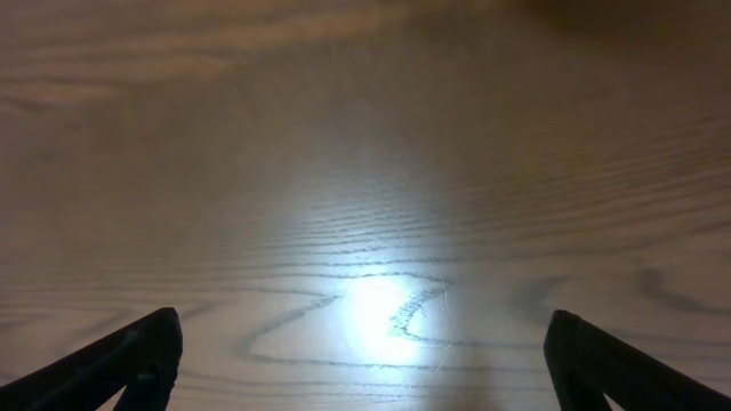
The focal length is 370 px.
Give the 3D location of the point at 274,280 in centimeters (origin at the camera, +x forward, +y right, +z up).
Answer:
(29.5, -7.0, -6.1)

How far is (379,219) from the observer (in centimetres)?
26.6

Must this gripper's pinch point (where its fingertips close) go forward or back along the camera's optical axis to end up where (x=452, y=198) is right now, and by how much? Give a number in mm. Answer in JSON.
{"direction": "forward", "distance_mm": 159}

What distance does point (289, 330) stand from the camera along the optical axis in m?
0.303

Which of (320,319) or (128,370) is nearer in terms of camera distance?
(128,370)

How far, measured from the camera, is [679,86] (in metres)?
0.214

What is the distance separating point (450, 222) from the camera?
25.8 centimetres

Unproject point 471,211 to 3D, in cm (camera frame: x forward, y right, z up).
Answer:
(25.3, 7.4, -0.5)

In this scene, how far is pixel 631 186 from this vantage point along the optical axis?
23.1cm

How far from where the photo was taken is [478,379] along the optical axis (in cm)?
28.3

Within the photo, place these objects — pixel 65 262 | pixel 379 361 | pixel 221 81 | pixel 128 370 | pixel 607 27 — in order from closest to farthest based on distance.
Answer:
pixel 128 370, pixel 607 27, pixel 221 81, pixel 379 361, pixel 65 262

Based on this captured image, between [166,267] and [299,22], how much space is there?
22.4 cm

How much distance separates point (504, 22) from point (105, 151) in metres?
0.308

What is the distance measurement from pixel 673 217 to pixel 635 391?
223 millimetres

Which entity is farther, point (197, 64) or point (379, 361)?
point (379, 361)

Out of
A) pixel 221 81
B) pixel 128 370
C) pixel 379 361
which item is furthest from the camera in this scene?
pixel 379 361

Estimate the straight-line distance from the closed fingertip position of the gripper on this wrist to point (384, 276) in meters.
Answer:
0.184

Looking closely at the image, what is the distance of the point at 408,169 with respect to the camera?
10.02 inches

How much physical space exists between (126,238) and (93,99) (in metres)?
0.113

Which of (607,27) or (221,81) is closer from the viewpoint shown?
(607,27)

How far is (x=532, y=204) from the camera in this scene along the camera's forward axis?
245 millimetres

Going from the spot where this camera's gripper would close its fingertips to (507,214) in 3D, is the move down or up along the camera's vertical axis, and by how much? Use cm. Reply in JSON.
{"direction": "up", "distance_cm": 2.8}

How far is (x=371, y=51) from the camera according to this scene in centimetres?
24.0

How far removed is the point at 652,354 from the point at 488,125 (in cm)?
19.6

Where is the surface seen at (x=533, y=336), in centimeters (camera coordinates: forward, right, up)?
(26.6, 12.4, -9.6)

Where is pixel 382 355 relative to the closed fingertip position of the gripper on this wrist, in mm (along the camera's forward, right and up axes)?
(198, 16, -85)

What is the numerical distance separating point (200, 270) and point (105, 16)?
0.202 m
